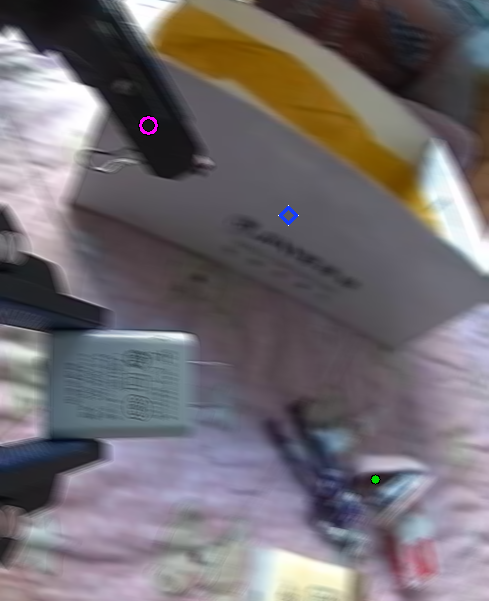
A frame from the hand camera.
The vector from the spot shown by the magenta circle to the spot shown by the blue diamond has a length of 5.9 inches.
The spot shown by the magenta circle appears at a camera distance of 4.8 inches.
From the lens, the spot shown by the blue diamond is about 10.3 inches away.
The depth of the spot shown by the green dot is 10.5 inches.
